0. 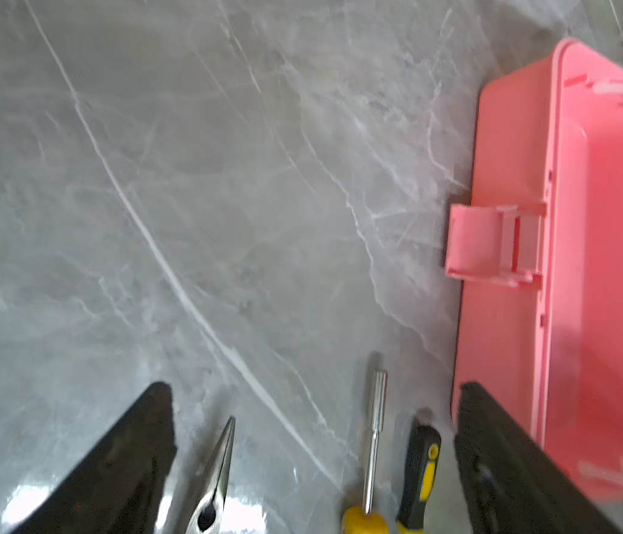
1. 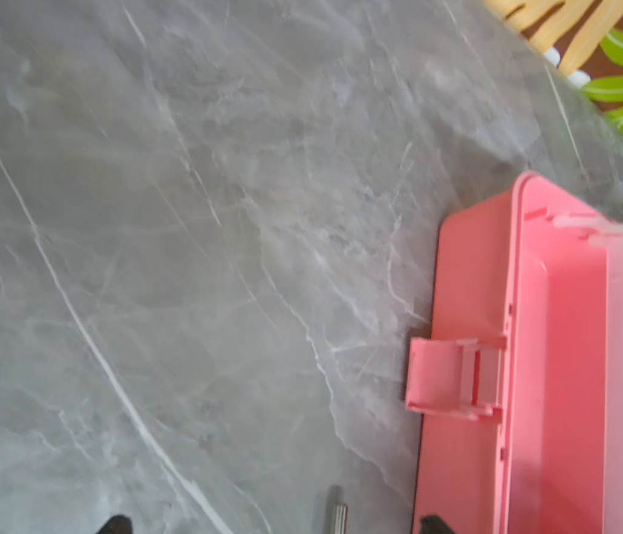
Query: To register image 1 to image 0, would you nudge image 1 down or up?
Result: up
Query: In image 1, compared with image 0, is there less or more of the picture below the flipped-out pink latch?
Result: less
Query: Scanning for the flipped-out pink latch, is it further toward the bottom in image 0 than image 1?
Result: no
